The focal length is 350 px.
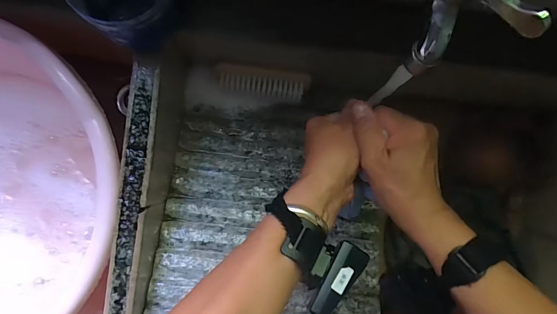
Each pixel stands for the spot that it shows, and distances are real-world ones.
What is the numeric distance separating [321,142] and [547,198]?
17.25 inches

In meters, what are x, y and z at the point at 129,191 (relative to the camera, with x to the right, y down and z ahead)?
(-0.168, 0.039, 0.390)

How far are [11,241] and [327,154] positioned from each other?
1.622 ft

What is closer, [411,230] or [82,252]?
[411,230]

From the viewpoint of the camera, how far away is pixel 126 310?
38.8 centimetres

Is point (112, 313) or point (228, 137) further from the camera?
point (228, 137)

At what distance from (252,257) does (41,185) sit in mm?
404

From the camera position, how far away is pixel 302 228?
288 mm

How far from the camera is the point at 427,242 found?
0.298 m

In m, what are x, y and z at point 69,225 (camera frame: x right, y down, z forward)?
(-0.312, 0.102, 0.515)

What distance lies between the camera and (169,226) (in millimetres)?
463

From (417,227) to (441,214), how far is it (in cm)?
2.2

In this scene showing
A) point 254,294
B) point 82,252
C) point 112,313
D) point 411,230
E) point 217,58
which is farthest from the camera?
point 82,252

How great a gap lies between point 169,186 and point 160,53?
0.609ft

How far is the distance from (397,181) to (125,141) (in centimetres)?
29.3

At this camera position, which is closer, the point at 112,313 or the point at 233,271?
the point at 233,271

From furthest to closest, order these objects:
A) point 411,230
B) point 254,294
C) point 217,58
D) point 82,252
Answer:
1. point 82,252
2. point 217,58
3. point 411,230
4. point 254,294

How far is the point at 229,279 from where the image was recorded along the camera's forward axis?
260 mm

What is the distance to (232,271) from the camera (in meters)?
0.266

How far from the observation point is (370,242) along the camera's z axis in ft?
1.587

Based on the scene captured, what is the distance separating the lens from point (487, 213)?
1.831 feet

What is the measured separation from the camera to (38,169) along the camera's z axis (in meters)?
0.506

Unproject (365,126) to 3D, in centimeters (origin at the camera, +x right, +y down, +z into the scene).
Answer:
(8.4, -2.9, 33.1)
